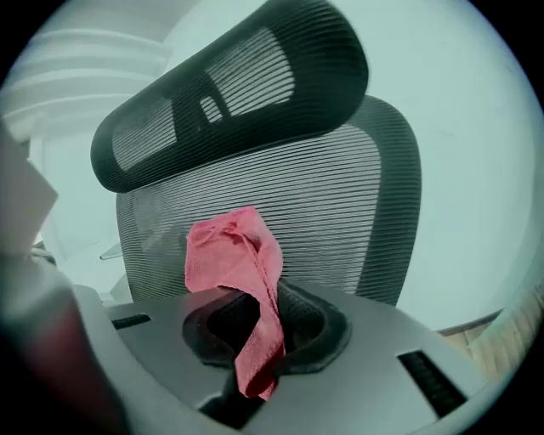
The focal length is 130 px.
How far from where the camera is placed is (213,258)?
109 mm

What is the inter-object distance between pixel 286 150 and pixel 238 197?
0.224 ft

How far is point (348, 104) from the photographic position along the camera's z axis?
9.7 centimetres

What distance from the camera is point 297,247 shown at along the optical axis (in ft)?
0.408

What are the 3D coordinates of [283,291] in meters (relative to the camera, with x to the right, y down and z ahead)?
(0.009, 0.058, 0.089)

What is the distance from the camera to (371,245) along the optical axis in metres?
0.109

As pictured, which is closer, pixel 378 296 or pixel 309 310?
pixel 309 310

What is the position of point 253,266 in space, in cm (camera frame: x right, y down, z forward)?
(-1.5, 4.1, 9.9)

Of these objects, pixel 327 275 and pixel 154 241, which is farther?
pixel 154 241

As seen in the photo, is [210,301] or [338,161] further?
[338,161]

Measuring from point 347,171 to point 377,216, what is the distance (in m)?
0.055

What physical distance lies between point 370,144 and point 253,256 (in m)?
0.160

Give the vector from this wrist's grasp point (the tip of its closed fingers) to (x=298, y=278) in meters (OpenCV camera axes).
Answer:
(0.035, 0.013, 0.019)

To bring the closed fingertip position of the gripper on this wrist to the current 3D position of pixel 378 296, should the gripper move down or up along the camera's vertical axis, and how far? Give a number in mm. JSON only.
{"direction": "down", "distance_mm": 38}

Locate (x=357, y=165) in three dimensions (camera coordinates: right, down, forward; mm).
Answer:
(86, -51, 110)

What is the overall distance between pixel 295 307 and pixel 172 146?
0.198 m

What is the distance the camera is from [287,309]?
0.082 meters

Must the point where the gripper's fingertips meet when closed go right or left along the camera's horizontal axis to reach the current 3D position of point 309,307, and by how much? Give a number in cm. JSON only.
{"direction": "right", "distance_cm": 2.8}

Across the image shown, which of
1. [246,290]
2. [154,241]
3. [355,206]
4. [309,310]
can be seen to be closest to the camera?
[309,310]

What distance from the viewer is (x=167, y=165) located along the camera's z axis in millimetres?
131

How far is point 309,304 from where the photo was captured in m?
0.062

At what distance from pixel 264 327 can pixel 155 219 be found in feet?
0.699

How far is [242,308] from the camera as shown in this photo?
0.077 meters

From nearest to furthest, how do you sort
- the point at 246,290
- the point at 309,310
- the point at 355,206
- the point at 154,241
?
1. the point at 309,310
2. the point at 246,290
3. the point at 355,206
4. the point at 154,241

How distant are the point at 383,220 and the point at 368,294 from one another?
8.3 cm

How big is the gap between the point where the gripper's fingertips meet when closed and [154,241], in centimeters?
19.6

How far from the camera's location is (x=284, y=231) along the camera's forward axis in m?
0.126
